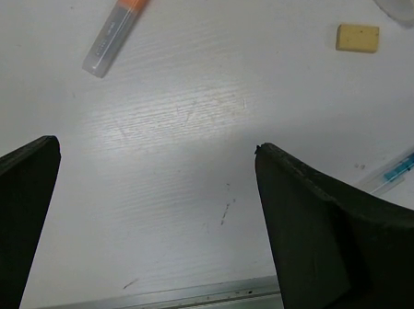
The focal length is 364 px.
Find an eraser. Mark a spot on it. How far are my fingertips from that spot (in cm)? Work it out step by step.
Where the fingertips would meet: pixel (154, 146), depth ≈ 14.9 cm
Eraser: pixel (358, 37), depth ≈ 31.8 cm
Forward = object depth − fingertip depth = 31.8 − 14.9 = 16.9 cm
Right of the fingertips ≈ 17.3 cm
Down from the fingertips ≈ -7.8 cm
Straight-line distance = √(forward² + right² + down²) = √(16.9² + 17.3² + (-7.8)²) = 25.4 cm
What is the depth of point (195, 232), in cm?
34.4
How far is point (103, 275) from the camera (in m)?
0.356
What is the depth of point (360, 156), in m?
0.322
